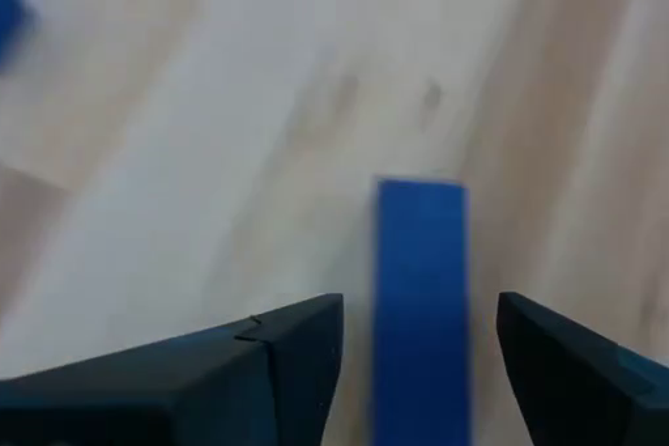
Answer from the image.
Looking at the wrist camera feed, what's the up/down separation between the blue block at [420, 342] and the gripper's pointing line?
Answer:
Down 0.3 in.
